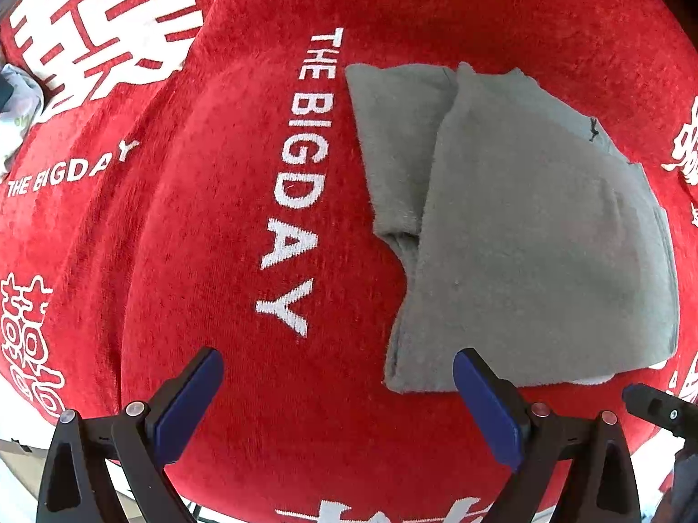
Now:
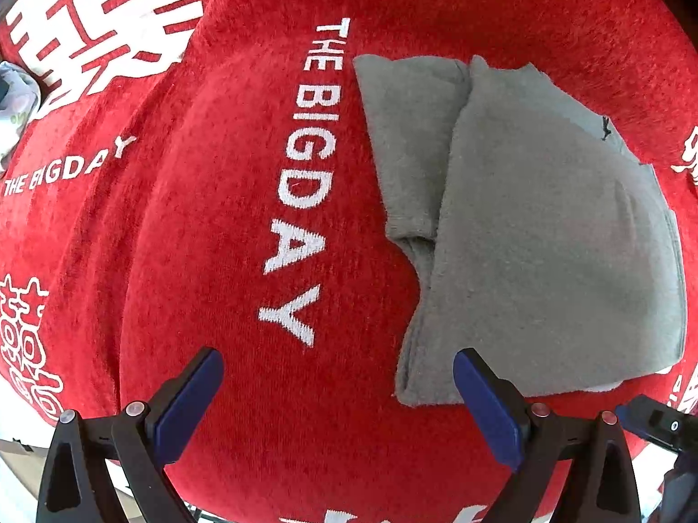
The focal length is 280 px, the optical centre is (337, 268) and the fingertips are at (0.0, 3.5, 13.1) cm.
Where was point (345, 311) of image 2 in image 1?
[336, 303]
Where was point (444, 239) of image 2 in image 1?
[428, 234]
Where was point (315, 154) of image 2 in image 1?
[308, 158]
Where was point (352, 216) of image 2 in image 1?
[343, 215]
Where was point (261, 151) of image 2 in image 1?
[258, 155]
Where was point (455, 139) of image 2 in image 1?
[439, 144]
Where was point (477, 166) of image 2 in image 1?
[461, 168]
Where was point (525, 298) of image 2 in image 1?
[508, 290]
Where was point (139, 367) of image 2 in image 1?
[140, 360]
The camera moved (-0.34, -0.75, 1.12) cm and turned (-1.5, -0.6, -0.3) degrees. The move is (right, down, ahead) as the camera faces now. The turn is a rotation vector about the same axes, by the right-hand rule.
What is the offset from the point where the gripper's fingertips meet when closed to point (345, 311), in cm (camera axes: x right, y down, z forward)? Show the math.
In image 1: (336, 303)
Lens distortion: small
Without the rotation = (336, 303) rotated by (1.5, 0.6, 0.3) degrees = (339, 296)
Disparity in y = 296 - 311 = -15 px
Pixels from centre = 296 - 268 = 28 px
Depth = (focal length · move down - pixels from centre · move ahead) / disparity = (280 · (-0.75) - 28 · 1.12) / (-15) = (-210 - 31.36) / (-15) = -241.36 / (-15) = 16.1 cm
Right of the camera = (x - centre x) · depth / focal length = (345 - 337) · 16.1 / 280 = 0.5 cm
Down from the camera = (y - centre y) · depth / focal length = (311 - 268) · 16.1 / 280 = 2.5 cm
Offset = (right, down, depth) - fingertips = (0.5, 2.5, 16.1) - (0.0, 3.5, 13.1) = (0.5, -1.0, 3.0) cm
Between the fingers? no
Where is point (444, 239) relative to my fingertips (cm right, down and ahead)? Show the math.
In image 1: (428, 234)
Lens distortion: too large to triangulate
Estimated depth ≈ 14.1 cm
Right of the camera ≈ 5.7 cm
Down from the camera ≈ -1.6 cm
Offset = (right, down, depth) - fingertips = (5.7, -1.6, 14.1) - (0.0, 3.5, 13.1) = (5.7, -5.1, 1.0) cm
Between the fingers? no
